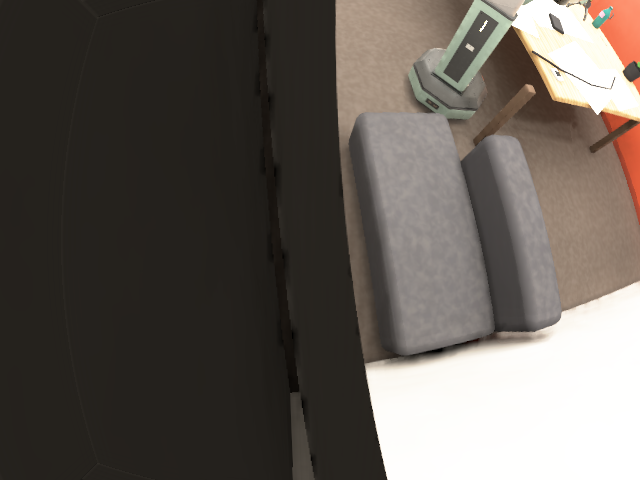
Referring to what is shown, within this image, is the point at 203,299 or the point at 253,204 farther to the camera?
the point at 253,204

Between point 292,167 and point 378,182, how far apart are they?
152.6cm

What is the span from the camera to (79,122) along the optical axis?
0.060 m

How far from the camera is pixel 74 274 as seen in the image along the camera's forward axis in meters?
0.057

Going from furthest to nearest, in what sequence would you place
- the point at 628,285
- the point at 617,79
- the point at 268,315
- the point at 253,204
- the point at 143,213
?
1. the point at 628,285
2. the point at 617,79
3. the point at 268,315
4. the point at 253,204
5. the point at 143,213

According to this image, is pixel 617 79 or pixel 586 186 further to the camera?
pixel 586 186

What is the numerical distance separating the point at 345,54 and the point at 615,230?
106.96 inches

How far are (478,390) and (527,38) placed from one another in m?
1.975

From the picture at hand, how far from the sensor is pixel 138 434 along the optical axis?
0.069m

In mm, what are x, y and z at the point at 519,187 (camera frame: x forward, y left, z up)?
(1303, -911, 240)

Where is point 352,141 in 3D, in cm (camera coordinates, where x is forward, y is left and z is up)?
(179.6, -18.3, 55.5)

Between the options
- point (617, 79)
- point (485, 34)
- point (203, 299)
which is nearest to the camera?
point (203, 299)

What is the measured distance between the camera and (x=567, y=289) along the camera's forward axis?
6.179ft

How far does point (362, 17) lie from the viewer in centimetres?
227.3

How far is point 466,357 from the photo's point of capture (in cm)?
130.0

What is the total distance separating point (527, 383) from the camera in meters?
0.735

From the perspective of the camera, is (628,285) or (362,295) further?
(628,285)

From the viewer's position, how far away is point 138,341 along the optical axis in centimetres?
8.4

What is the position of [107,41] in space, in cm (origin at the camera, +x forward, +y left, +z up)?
(6.9, 6.1, 5.7)

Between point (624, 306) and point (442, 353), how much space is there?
112.8 cm

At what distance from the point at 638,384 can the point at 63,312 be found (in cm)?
88.9

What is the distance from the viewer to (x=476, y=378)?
936 millimetres

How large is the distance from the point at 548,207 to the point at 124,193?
8.564 ft
